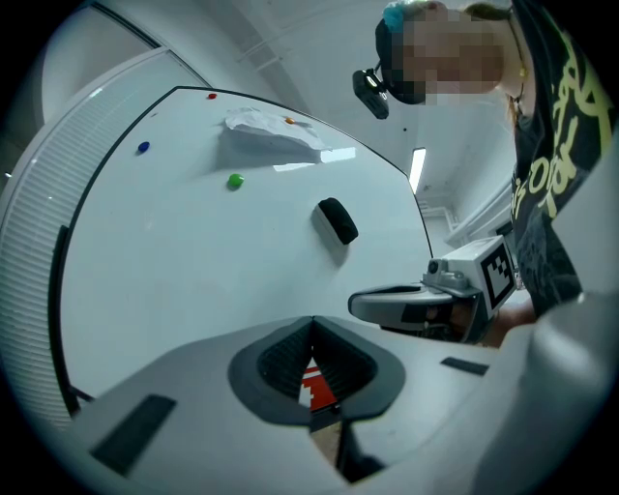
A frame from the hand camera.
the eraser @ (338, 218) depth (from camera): 30.6 cm
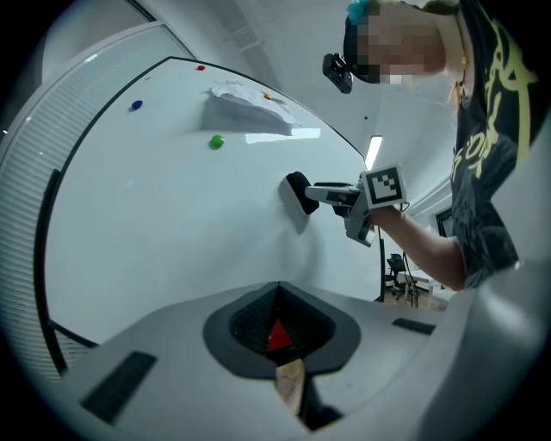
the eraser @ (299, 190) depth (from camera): 31.1 cm
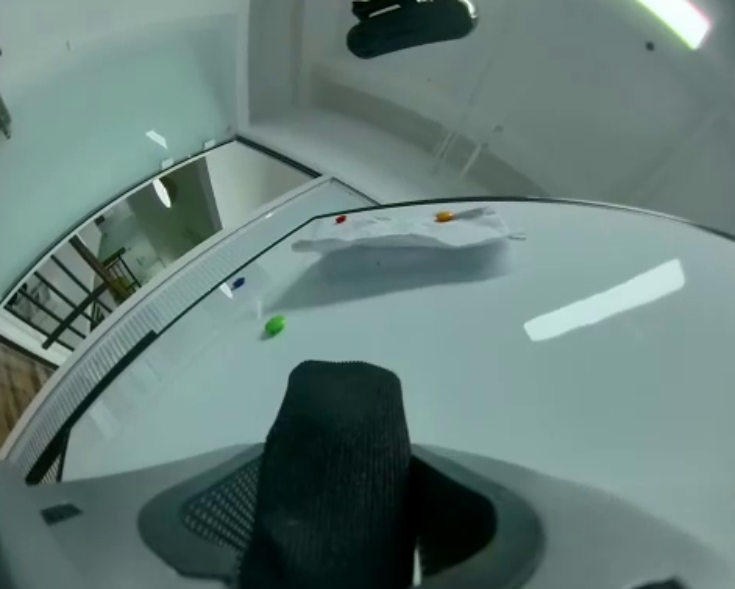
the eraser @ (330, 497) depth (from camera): 7.0 cm
